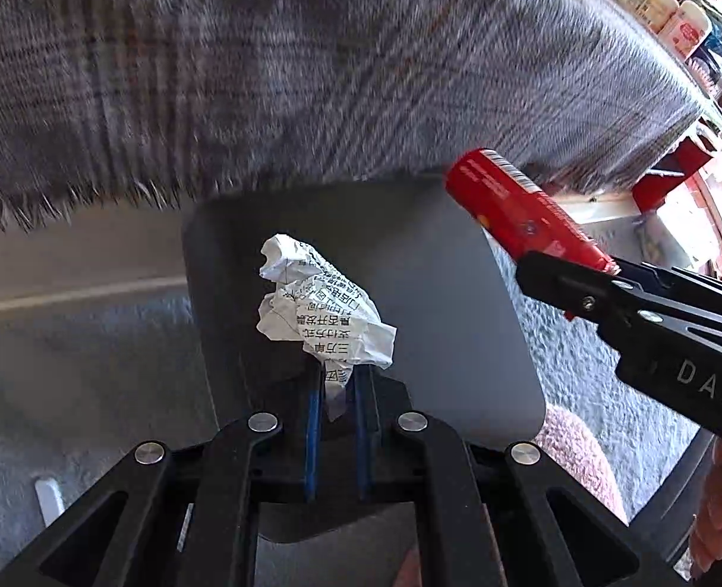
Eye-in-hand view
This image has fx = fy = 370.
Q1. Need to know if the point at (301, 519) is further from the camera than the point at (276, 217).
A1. No.

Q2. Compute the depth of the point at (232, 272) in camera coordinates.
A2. 18.4 centimeters.

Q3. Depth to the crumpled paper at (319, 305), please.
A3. 10.7 centimeters.

